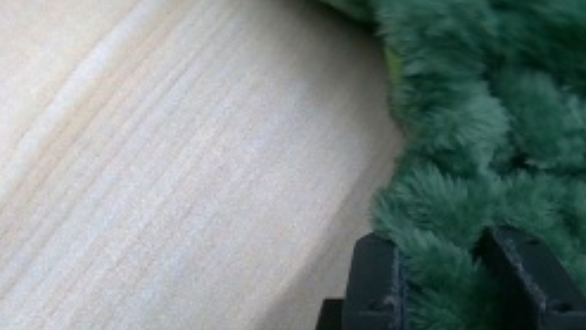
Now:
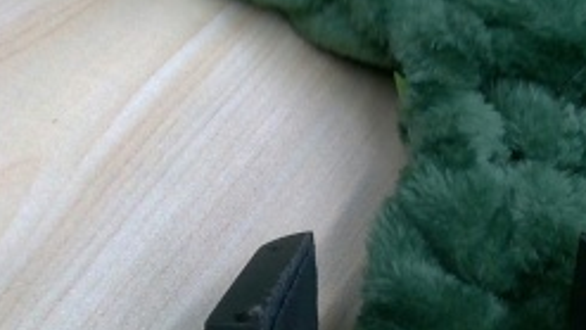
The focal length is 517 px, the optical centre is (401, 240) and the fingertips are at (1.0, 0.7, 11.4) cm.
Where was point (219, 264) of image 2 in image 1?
[181, 253]
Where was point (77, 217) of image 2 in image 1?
[18, 204]
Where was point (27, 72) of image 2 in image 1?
out of view
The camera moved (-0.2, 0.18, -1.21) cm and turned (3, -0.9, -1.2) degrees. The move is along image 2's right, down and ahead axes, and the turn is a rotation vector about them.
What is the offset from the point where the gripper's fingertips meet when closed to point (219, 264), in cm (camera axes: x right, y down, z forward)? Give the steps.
In image 1: (181, 253)
Lens distortion: small
With the camera's turn undone = (181, 253) rotated by (-3, 0.9, 1.2) degrees = (189, 275)
Disparity in x = 189 - 219 = -30 px
Pixels from centre = 189 - 401 = -212 px
Depth = (focal length × move right - pixels from centre × move ahead) / disparity = (517 × (-0.2) - (-212) × (-1.21)) / (-30) = (-103.4 - 256.52) / (-30) = -359.92 / (-30) = 12.0 cm
Right of the camera = (x - centre x) × depth / focal length = (219 - 401) × 12.0 / 517 = -4.2 cm
Down from the camera = (y - centre y) × depth / focal length = (264 - 240) × 12.0 / 517 = 0.6 cm
Offset = (right, down, depth) - fingertips = (-4.2, 0.6, 12.0) - (1.0, 0.7, 11.4) = (-5.2, -0.1, 0.6) cm
Between the fingers? no
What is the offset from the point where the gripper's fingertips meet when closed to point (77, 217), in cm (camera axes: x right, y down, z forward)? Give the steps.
In image 1: (18, 204)
Lens distortion: small
With the camera's turn undone = (18, 204) rotated by (-3, 0.9, 1.2) degrees = (32, 224)
Disparity in x = 32 - 77 = -45 px
Pixels from centre = 32 - 401 = -369 px
Depth = (focal length × move right - pixels from centre × move ahead) / disparity = (517 × (-0.2) - (-369) × (-1.21)) / (-45) = (-103.4 - 446.49) / (-45) = -549.89 / (-45) = 12.2 cm
Right of the camera = (x - centre x) × depth / focal length = (77 - 401) × 12.2 / 517 = -7.6 cm
Down from the camera = (y - centre y) × depth / focal length = (217 - 240) × 12.2 / 517 = -0.5 cm
Offset = (right, down, depth) - fingertips = (-7.6, -0.5, 12.2) - (1.0, 0.7, 11.4) = (-8.6, -1.2, 0.8) cm
Between the fingers? no
